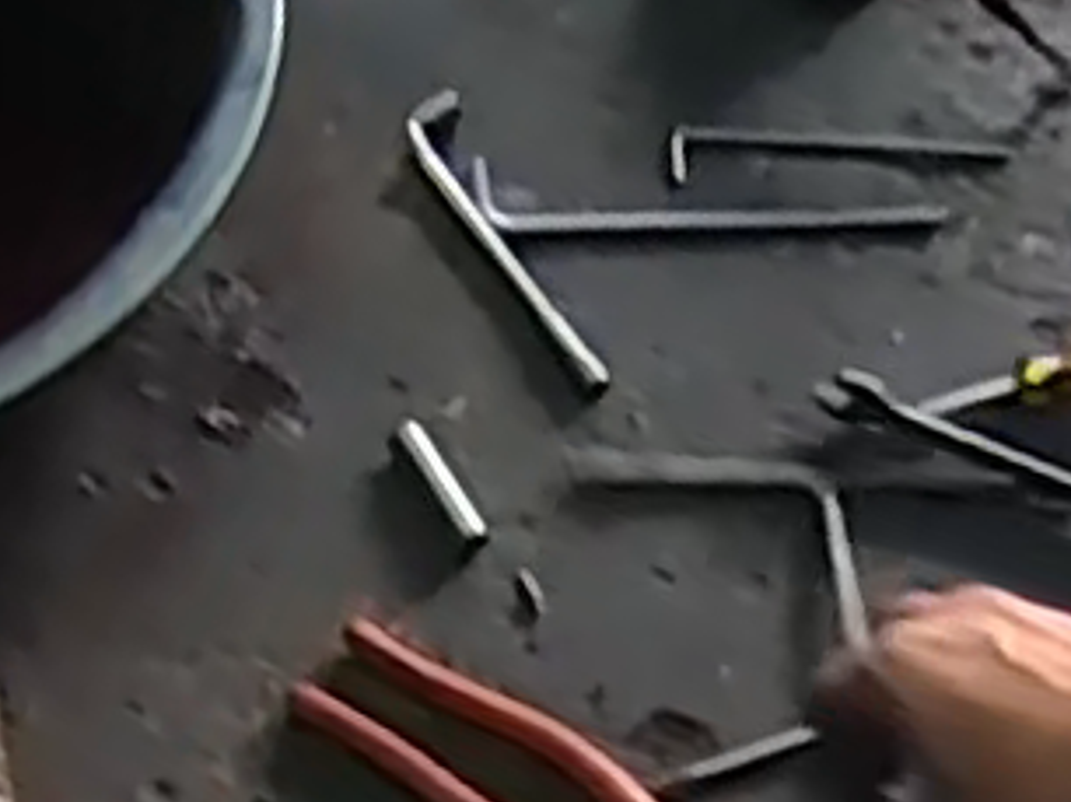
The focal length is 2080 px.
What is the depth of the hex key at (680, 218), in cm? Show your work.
Opposite edges: (468, 179), (939, 227)
Real size ≈ 18.5 cm
Size in the image = √((939 - 468)² + (227 - 179)²) = 473 px
Distance from the camera = focal length · real size / size in the image = 2080 · 18.5 / 473 = 81.4 cm
